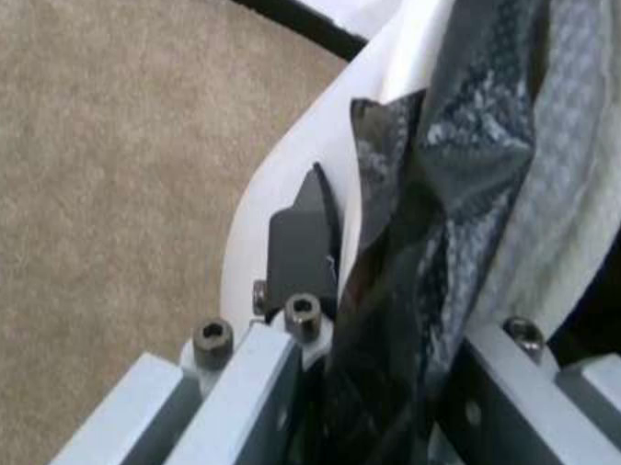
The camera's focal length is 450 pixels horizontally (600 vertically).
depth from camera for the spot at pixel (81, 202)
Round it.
52cm

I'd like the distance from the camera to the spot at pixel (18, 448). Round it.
41cm

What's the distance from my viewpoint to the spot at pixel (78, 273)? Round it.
50cm

